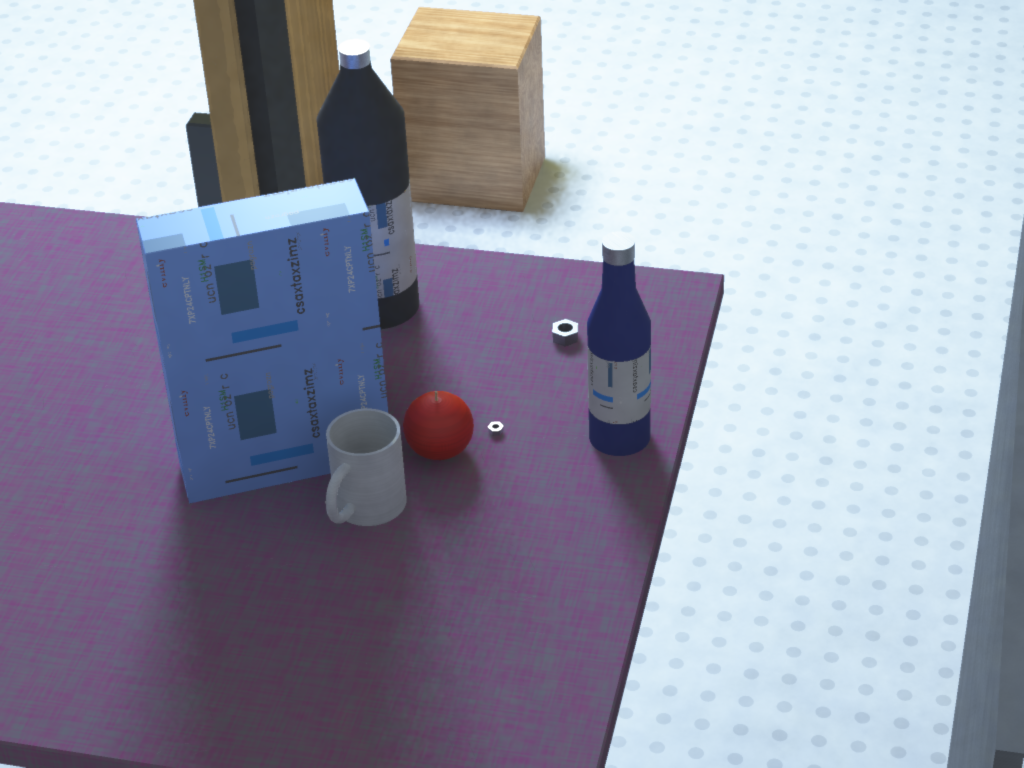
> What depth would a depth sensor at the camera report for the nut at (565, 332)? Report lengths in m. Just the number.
2.14
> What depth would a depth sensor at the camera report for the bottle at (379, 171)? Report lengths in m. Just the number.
2.06
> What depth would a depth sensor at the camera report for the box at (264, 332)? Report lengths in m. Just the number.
1.88
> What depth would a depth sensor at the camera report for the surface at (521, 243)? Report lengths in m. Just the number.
3.70
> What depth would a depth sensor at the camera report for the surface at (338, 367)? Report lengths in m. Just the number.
1.92
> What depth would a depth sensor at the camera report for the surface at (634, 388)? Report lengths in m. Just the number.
1.96
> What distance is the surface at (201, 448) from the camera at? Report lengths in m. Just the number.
1.94
